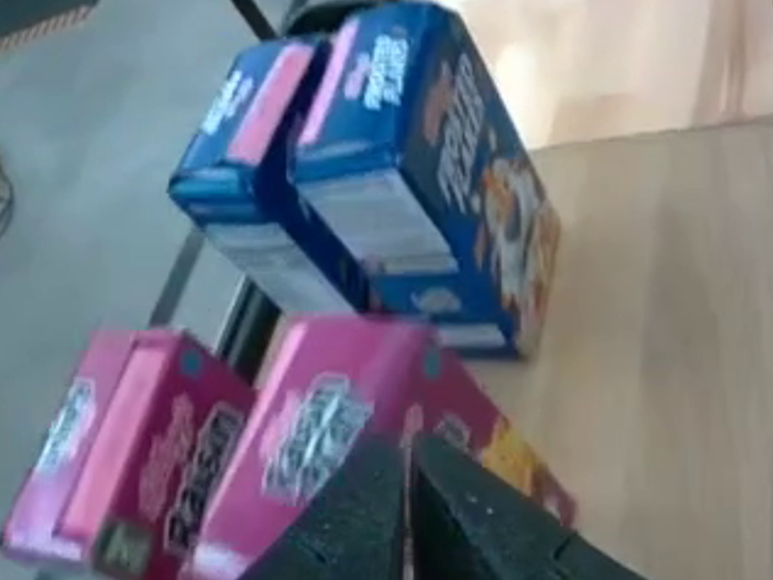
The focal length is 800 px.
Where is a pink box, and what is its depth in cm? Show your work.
Pixel: (143, 431)
Opposite edges: (103, 572), (171, 332)
Size in the image = √((171 − 103)² + (572 − 332)²) = 249 px
Real size ≈ 6.9 cm
Depth = focal length × real size ÷ size in the image = 800 × 6.9 ÷ 249 = 22.2 cm
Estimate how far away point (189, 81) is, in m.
2.570
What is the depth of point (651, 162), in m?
0.334
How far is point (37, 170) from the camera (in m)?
2.766
